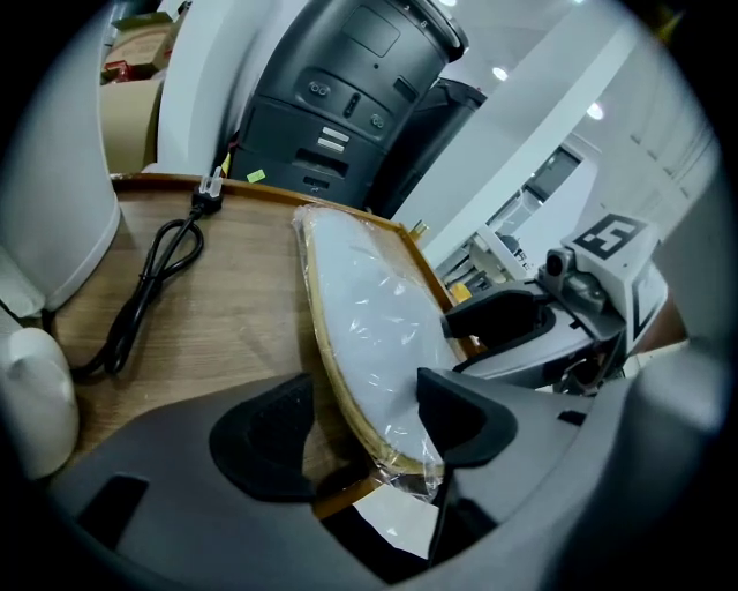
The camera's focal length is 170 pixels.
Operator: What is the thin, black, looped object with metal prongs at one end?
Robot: A power cord with a plug
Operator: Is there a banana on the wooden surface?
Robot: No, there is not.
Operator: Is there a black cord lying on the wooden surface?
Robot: Yes, a black cord is lying on the wooden surface.
Operator: How far apart are the spot at (307, 188) and the spot at pixel (369, 323) in real space, point to point? I need it in mm. Just the number.
Robot: 678
Operator: What's the depth of the spot at pixel (369, 323) in this frame? I need it in mm. Just the number.
Robot: 108
Operator: Find the distance between the spot at (238, 404) and the spot at (225, 290). I need it in mm. Just the number.
Robot: 100
